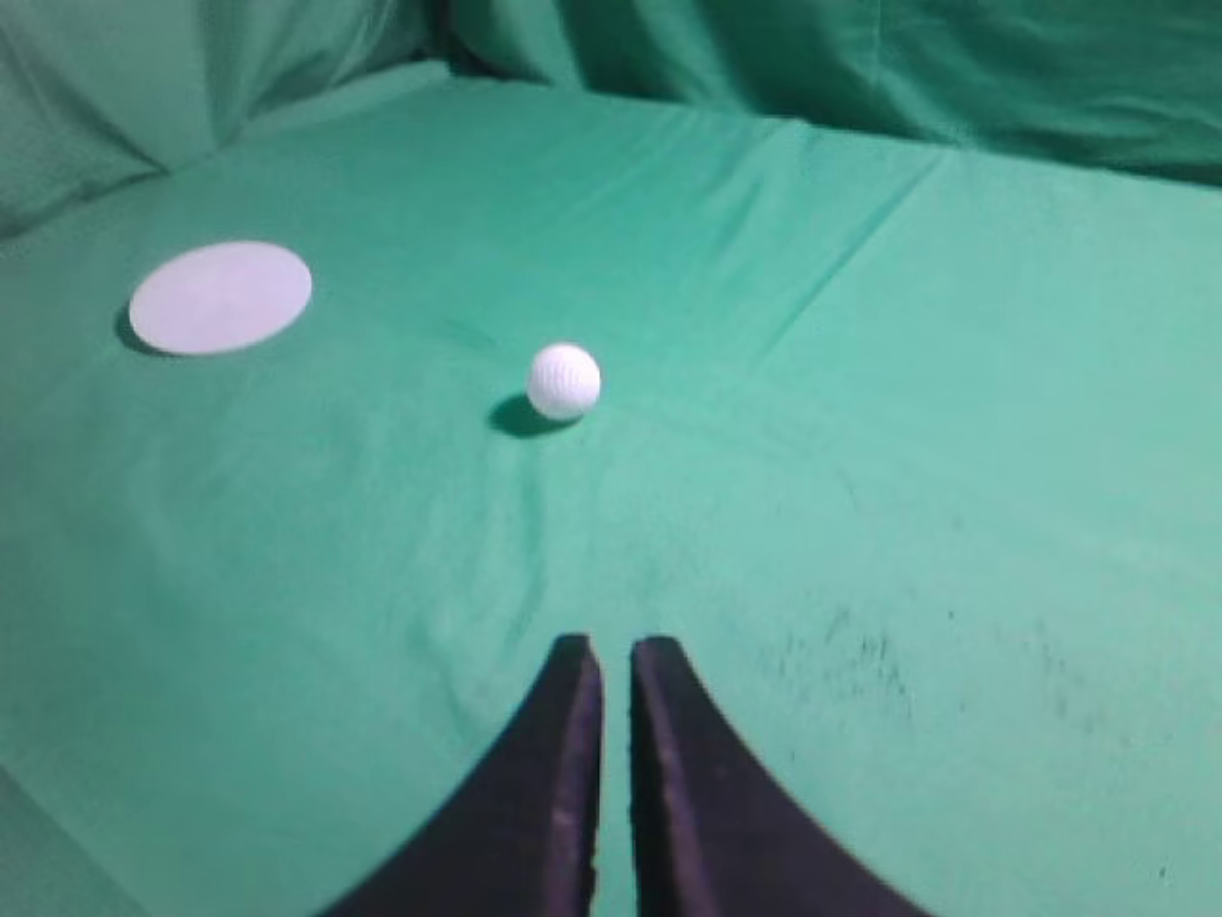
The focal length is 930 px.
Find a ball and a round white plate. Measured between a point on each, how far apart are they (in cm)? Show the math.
Ball: pixel (566, 381), depth ≈ 48.9 cm
Round white plate: pixel (222, 297), depth ≈ 65.5 cm
Gap across the image ≈ 25.6 cm
Depth gap = 65.5 − 48.9 = 16.6 cm
Straight-line distance = √(gap across the image² + depth gap²) = √(25.6² + 16.6²) = 30.5 cm
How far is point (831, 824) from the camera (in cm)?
32.5
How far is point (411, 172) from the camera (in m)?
0.798
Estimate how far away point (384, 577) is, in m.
0.442
